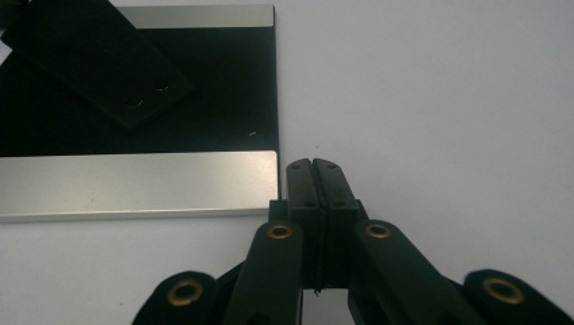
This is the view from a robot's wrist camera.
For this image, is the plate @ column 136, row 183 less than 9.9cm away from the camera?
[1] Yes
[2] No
2
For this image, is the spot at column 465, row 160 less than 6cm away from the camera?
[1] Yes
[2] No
2
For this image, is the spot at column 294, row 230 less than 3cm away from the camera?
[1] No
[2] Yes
1
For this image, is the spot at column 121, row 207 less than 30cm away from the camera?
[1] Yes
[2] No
1
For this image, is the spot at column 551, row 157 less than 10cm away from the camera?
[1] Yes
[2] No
2
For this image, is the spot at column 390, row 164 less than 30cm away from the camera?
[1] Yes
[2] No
1
